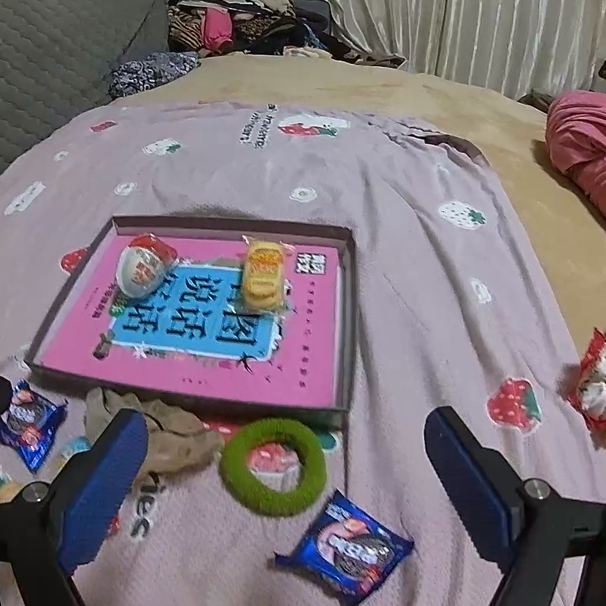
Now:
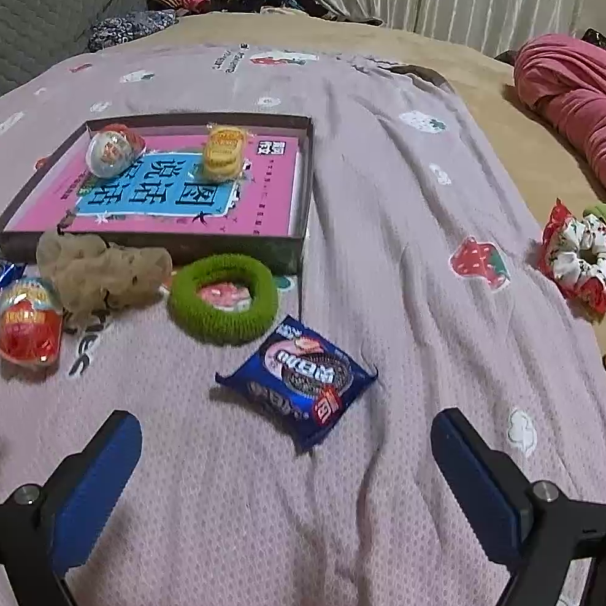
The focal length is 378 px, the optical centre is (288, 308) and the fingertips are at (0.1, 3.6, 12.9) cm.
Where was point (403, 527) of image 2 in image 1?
out of view
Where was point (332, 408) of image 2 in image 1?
[374, 580]
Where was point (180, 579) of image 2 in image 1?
out of view
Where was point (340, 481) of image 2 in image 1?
out of view
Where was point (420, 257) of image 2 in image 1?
[459, 403]
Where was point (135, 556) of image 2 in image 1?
out of view
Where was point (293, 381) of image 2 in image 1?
[343, 565]
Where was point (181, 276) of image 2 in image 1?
[231, 441]
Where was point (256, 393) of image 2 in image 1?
[309, 570]
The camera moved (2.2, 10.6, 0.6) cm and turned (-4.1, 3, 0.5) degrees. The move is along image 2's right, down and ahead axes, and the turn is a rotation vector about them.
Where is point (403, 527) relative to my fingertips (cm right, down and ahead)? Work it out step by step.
Same point in image 1: out of view, so can't triangulate
Depth by eye ≈ 16.8 cm
Right of the camera ≈ 6.1 cm
Down from the camera ≈ 11.5 cm
Offset = (right, down, depth) − fingertips = (6.1, 11.5, 16.8) − (0.1, 3.6, 12.9) = (6.0, 7.9, 3.9) cm
Is that point where the fingertips would close? no
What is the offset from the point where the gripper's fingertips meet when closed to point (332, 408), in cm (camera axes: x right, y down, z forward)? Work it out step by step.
Same point in image 1: (374, 580)
Lens distortion: too large to triangulate
Depth by eye ≈ 20.0 cm
Right of the camera ≈ 2.4 cm
Down from the camera ≈ 5.5 cm
Offset = (right, down, depth) − fingertips = (2.4, 5.5, 20.0) − (0.1, 3.6, 12.9) = (2.3, 1.9, 7.1) cm
Is that point where the fingertips would close? no
